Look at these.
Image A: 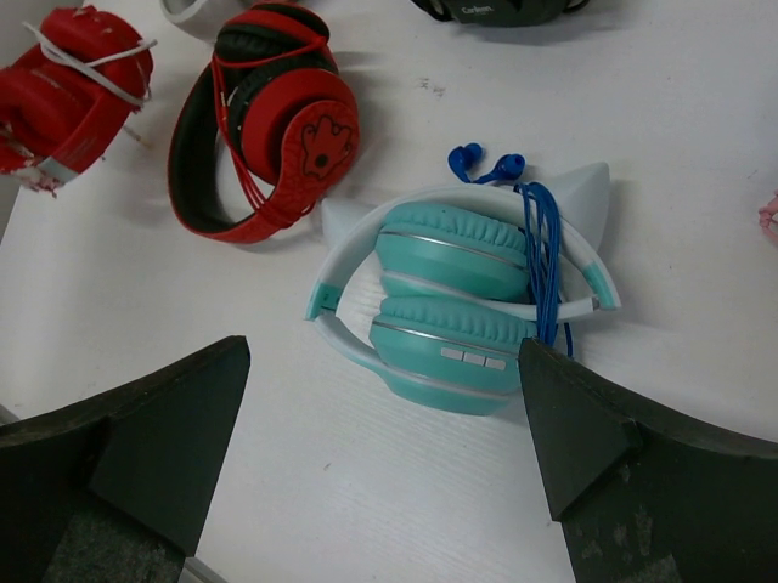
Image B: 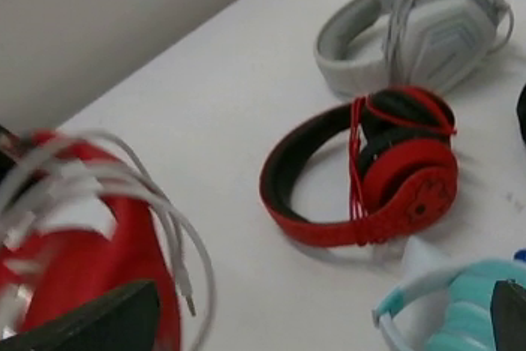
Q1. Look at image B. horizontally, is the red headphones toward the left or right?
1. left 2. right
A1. 2

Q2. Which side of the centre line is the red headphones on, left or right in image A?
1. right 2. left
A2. 2

